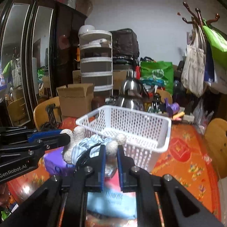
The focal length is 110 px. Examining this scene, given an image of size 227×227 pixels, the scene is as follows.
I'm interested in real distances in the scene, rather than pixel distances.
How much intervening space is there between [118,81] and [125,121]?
71.3 centimetres

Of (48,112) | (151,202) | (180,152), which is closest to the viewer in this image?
(151,202)

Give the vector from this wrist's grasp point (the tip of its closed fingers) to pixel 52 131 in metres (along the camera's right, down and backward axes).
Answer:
(-0.089, -0.018, -0.014)

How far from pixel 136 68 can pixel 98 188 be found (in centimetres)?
130.7

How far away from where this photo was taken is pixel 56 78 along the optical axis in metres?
0.998

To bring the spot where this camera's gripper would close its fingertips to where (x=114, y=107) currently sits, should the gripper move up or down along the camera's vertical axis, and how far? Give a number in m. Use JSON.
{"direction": "up", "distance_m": 0.072}

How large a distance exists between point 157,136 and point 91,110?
439 mm

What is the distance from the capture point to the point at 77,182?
0.196ft

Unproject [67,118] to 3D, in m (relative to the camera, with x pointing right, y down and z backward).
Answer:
(-0.297, 0.030, -0.653)

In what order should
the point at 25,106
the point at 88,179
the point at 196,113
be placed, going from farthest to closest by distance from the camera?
the point at 25,106
the point at 196,113
the point at 88,179

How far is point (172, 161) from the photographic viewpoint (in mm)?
326

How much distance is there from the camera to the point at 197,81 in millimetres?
611

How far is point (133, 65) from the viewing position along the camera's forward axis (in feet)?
3.447

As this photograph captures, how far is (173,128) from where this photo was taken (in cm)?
53.8

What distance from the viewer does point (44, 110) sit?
64.9 cm

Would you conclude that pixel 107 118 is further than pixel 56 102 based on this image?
No

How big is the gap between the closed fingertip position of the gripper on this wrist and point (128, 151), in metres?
0.160

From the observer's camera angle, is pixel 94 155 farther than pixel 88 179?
Yes

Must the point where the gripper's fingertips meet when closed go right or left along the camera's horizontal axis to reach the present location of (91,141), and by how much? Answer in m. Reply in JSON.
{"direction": "left", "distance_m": 0.031}

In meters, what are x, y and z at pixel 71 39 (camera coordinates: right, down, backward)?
(-0.530, -0.988, -1.084)

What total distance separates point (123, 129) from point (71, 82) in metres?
1.062

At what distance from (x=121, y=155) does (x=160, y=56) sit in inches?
59.62

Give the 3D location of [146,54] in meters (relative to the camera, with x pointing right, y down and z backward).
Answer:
(0.448, -0.812, -1.250)

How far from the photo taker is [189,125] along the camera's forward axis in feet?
1.836

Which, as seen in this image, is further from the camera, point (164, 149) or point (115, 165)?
point (164, 149)

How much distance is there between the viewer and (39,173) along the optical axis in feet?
0.860

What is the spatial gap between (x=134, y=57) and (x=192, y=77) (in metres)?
0.623
